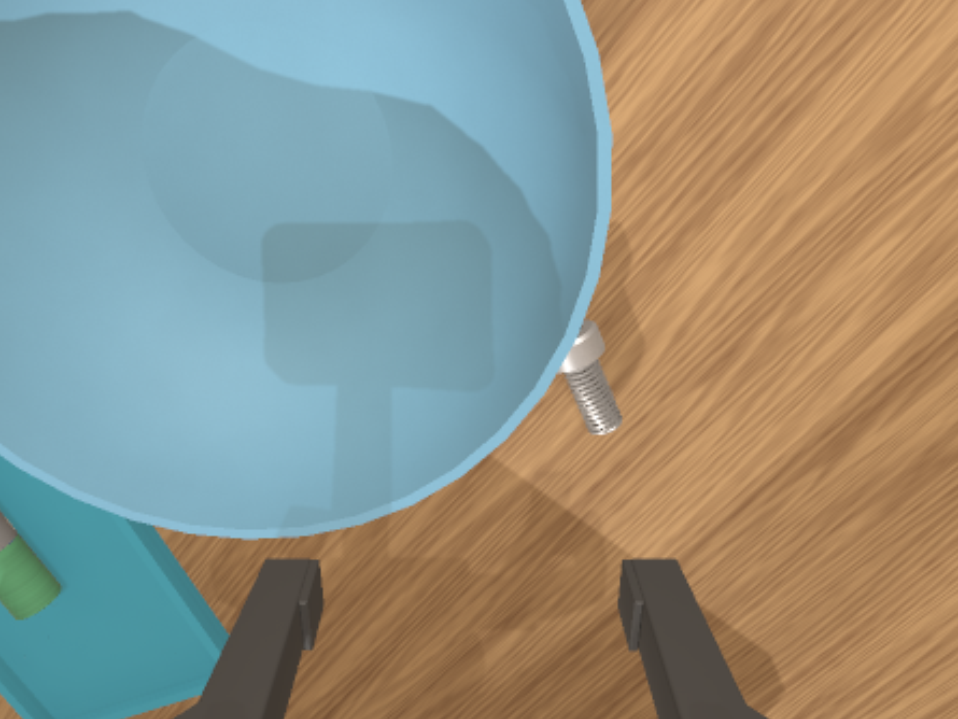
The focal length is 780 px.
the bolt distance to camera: 24.4 centimetres.
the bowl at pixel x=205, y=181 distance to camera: 22.9 centimetres.
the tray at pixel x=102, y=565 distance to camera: 29.3 centimetres.
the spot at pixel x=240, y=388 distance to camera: 24.2 centimetres.
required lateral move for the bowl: Left.
